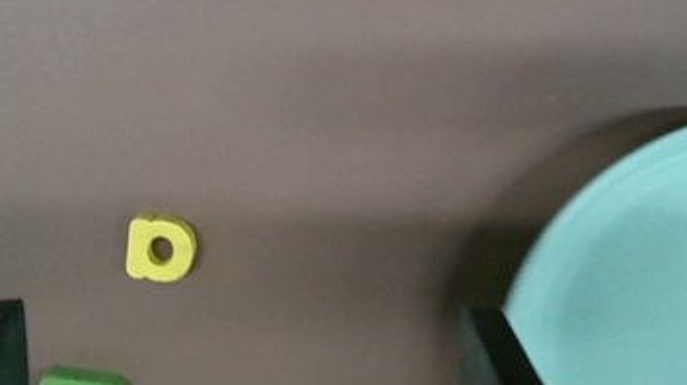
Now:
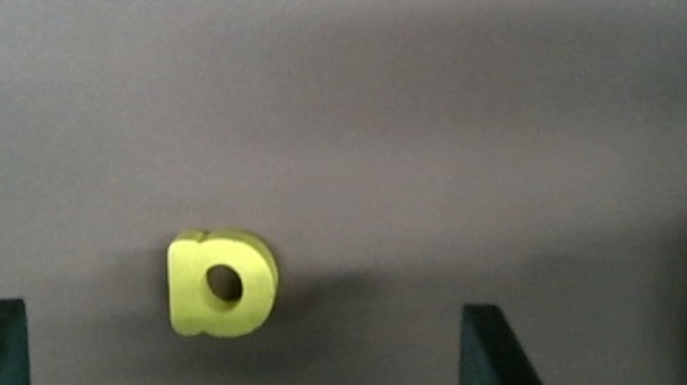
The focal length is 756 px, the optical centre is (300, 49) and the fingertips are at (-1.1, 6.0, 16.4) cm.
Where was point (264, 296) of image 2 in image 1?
[186, 258]
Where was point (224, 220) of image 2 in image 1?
[169, 209]
